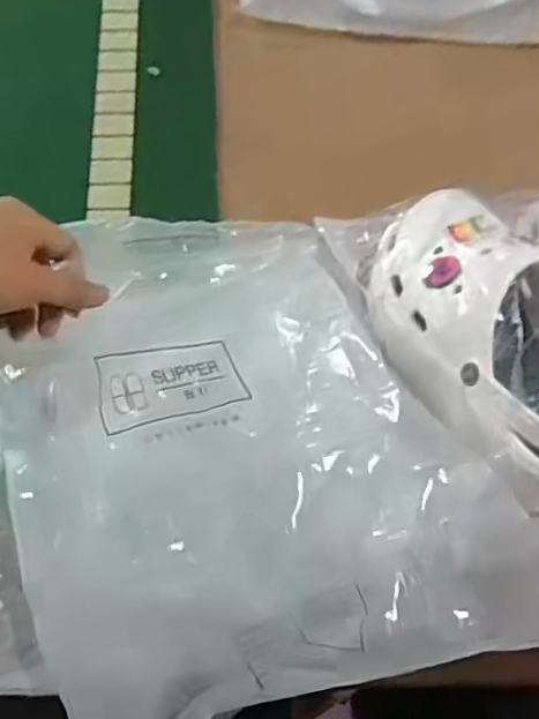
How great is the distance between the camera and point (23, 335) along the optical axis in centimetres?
40.5

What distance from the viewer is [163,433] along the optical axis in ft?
1.478

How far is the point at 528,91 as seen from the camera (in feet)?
2.604

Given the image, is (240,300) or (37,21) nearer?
(240,300)

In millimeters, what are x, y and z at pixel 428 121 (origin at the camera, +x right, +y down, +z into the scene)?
(156, -226, 755)

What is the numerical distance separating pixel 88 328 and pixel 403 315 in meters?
0.235

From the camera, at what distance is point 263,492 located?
17.73 inches

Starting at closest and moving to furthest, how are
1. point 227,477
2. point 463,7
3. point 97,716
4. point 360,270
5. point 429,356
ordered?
point 97,716 < point 227,477 < point 429,356 < point 360,270 < point 463,7

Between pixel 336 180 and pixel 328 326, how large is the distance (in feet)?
0.873

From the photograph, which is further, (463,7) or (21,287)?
(463,7)

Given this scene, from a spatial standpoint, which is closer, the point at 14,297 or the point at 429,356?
the point at 14,297

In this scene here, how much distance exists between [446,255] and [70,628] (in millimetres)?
367

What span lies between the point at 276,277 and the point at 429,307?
0.123 meters

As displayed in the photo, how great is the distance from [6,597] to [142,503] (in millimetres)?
114

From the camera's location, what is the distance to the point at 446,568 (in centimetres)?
38.8

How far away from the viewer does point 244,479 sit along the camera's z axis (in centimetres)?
45.3

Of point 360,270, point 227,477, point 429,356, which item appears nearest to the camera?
point 227,477

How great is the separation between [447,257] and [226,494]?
0.771 feet

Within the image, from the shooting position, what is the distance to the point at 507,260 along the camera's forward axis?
482 millimetres

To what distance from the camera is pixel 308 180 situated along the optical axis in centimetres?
72.5

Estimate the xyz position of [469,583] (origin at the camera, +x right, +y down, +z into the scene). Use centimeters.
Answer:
(11.6, 13.0, 38.2)

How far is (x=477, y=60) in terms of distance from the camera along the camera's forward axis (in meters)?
0.778

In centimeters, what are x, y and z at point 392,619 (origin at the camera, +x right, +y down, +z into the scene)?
(7.0, 14.6, 36.3)
